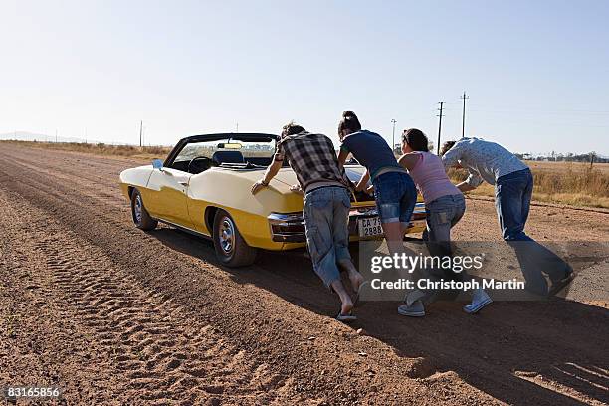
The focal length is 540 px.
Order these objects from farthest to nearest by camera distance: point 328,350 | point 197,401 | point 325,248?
1. point 325,248
2. point 328,350
3. point 197,401

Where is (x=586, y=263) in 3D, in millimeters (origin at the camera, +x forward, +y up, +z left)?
(6312, -703, -3296)

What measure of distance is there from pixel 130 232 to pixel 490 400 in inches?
233

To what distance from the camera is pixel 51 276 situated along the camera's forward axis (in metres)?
5.44

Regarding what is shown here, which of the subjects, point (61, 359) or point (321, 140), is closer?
point (61, 359)

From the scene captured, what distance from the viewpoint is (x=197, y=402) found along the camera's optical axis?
117 inches

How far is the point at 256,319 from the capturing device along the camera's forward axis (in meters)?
4.23

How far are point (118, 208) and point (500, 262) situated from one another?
22.7 feet

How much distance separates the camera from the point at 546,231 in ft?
27.7

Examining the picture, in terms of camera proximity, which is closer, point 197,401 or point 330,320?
point 197,401

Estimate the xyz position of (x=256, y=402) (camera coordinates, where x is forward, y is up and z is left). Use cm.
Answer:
(297, -110, 27)

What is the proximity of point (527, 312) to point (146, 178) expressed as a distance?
17.1ft

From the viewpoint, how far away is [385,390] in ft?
10.2

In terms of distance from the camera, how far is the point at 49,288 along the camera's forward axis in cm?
502

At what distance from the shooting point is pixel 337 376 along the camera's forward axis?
3.26 metres

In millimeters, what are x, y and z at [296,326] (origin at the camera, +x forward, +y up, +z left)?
(4074, -934, 64)

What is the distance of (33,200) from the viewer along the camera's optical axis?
444 inches

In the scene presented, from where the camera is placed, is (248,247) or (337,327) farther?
(248,247)

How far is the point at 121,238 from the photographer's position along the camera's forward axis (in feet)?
23.9

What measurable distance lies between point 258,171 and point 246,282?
1.17m

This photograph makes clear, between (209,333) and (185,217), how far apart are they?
8.83 ft

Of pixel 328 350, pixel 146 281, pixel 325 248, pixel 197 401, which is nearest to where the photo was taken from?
pixel 197 401

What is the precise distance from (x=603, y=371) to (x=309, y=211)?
89.8 inches
